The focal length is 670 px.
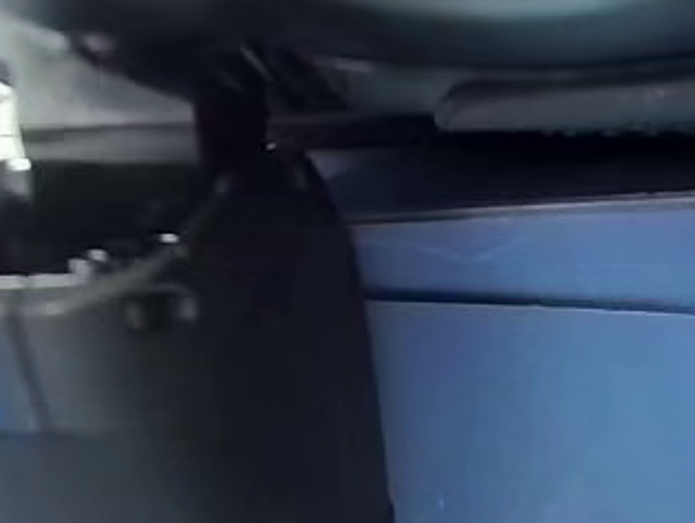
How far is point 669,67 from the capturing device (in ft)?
0.170

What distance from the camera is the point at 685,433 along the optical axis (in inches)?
2.53

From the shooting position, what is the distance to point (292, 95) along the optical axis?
2.28 inches

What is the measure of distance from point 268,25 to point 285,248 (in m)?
0.018

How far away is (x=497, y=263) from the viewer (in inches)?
2.52

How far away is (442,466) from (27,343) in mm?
45

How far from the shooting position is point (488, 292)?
2.58 inches

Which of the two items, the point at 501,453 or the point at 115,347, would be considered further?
the point at 501,453

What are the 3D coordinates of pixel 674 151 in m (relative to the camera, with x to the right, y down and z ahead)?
(0.032, -0.011, 0.062)

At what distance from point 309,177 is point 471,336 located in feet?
0.075

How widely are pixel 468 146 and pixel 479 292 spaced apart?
0.016 metres

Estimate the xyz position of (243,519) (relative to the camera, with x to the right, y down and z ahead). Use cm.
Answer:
(-0.9, 2.3, 6.0)

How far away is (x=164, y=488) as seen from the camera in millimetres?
57

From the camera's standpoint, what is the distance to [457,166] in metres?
0.070

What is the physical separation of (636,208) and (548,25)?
19 mm

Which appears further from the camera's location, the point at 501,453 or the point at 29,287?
the point at 501,453

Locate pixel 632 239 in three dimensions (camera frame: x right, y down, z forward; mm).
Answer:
(26, -2, 58)

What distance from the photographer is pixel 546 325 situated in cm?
6.5

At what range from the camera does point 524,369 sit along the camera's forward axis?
0.222 ft

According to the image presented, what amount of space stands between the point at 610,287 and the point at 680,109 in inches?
0.69
